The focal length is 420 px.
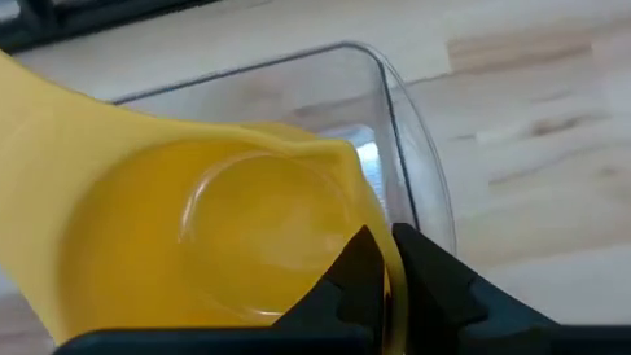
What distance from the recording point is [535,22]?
0.272 metres

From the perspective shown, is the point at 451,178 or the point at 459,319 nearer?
the point at 459,319

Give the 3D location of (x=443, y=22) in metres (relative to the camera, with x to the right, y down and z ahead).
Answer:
(0.090, -0.109, 0.286)

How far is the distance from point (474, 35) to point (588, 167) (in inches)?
4.56

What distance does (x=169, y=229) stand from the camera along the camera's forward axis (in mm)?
135

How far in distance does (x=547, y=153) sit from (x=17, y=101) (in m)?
0.274

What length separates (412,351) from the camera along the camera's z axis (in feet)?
0.273

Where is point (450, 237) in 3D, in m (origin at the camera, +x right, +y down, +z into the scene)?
(0.090, 0.040, 0.273)

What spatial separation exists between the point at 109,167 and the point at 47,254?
1.11 inches

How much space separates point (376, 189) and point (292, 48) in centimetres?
12.1

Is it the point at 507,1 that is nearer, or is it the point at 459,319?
the point at 459,319

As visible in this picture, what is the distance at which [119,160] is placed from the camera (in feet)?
0.362

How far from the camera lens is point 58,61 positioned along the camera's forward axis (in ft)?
1.158

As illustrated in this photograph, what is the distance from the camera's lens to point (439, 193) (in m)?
0.277

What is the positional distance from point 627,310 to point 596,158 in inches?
3.78

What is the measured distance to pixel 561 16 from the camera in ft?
0.879

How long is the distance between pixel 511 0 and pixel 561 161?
11.6cm

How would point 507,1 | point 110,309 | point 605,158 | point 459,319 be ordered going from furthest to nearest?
point 507,1
point 605,158
point 110,309
point 459,319

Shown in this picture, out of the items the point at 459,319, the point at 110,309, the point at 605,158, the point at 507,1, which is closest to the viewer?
the point at 459,319

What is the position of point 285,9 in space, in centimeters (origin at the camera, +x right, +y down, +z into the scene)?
(-2.2, -12.5, 31.3)

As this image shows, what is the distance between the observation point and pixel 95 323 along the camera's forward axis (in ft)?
0.389

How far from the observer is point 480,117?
27.5 cm
